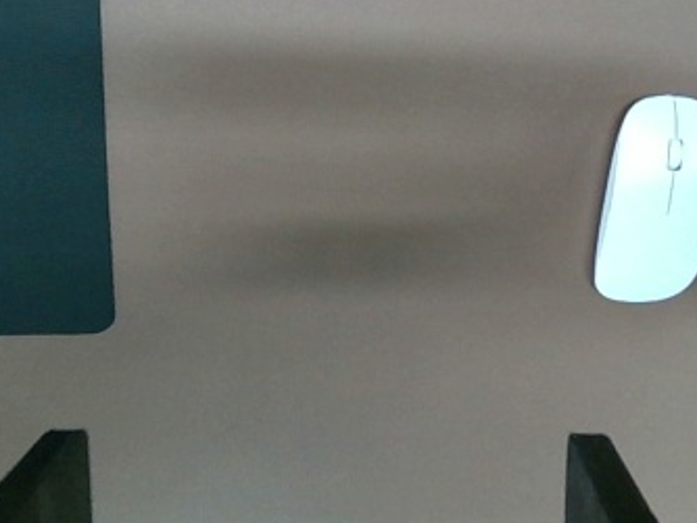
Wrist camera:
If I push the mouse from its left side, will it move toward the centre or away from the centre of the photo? Away from the centre.
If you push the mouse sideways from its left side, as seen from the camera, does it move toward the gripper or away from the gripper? Away from the gripper.
